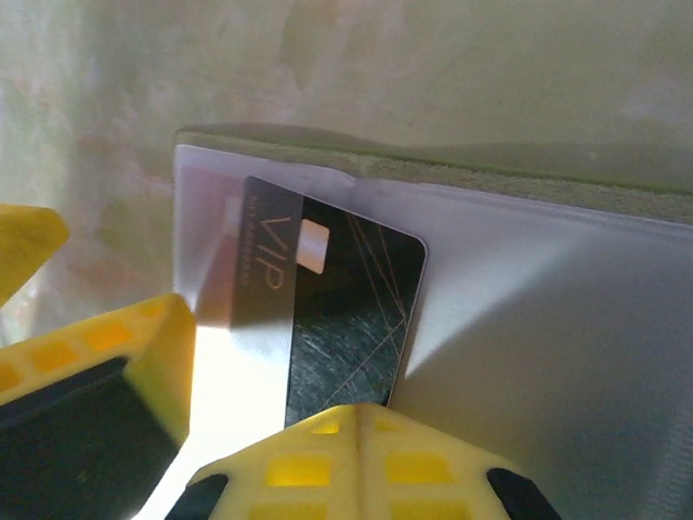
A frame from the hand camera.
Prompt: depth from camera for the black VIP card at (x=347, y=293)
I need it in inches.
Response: Somewhere near 4.1 in.

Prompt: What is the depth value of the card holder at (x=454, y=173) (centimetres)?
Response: Estimated at 8.7 cm.

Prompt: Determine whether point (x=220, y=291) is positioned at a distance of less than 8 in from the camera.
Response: yep

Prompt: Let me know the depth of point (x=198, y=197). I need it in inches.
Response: I'd say 5.4 in.

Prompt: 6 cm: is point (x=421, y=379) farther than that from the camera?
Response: yep

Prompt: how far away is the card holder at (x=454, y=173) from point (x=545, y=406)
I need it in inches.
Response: About 2.0 in apart.

